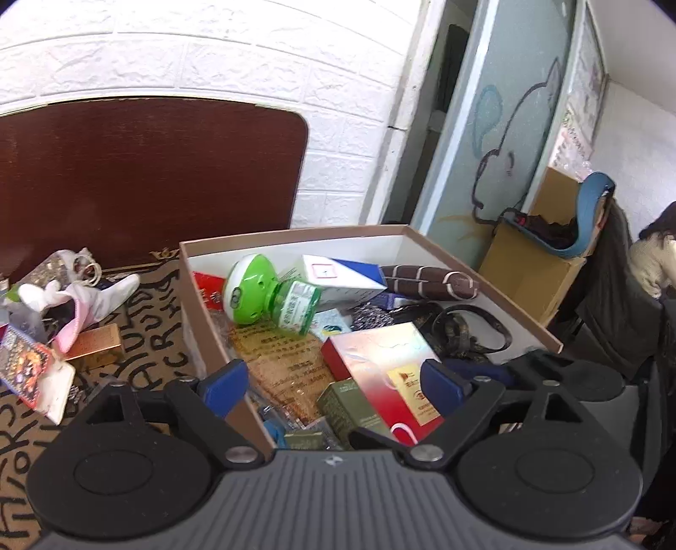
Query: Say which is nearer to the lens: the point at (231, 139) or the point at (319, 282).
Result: The point at (319, 282).
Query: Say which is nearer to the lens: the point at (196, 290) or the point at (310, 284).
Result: The point at (196, 290).
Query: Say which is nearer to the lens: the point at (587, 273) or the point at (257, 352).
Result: The point at (257, 352).
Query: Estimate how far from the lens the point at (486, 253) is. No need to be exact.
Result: 114 cm.
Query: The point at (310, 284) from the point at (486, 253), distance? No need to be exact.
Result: 110 cm.
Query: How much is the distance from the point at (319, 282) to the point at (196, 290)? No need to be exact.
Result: 12 cm.
